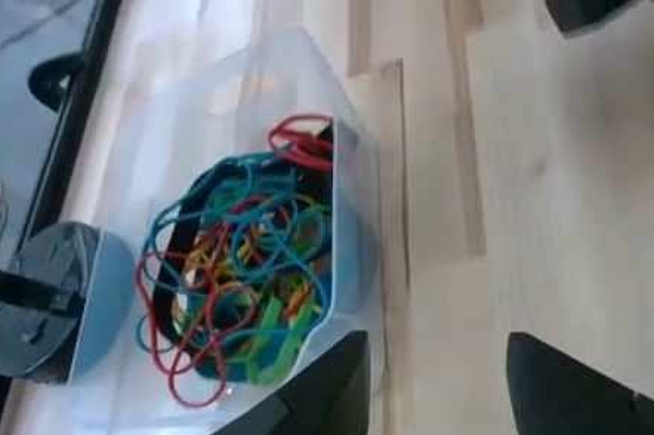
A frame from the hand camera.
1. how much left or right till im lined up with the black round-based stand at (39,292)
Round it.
28 centimetres to the left.
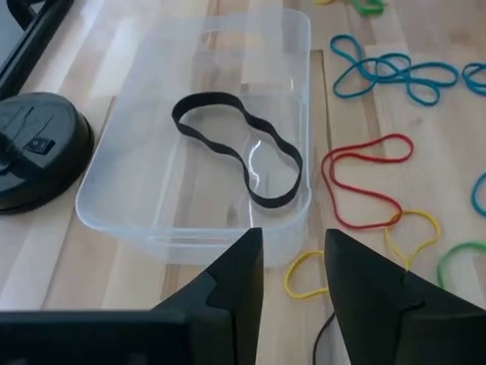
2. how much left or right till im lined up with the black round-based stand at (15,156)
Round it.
23 centimetres to the left.
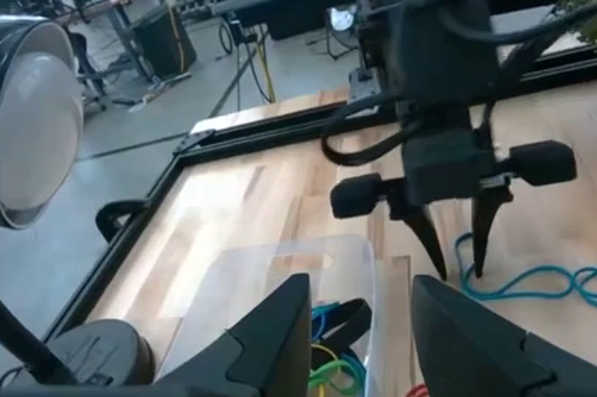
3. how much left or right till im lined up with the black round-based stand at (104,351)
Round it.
21 centimetres to the left.
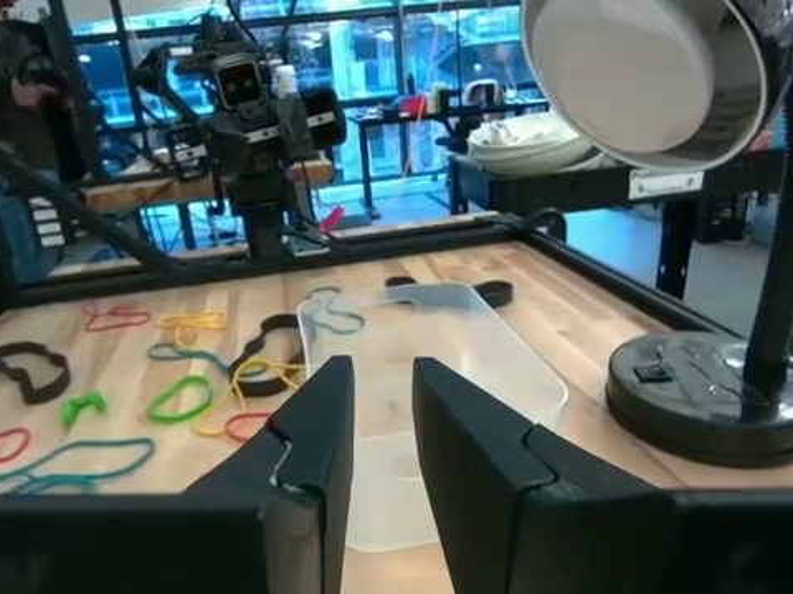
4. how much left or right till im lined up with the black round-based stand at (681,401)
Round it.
21 centimetres to the right.
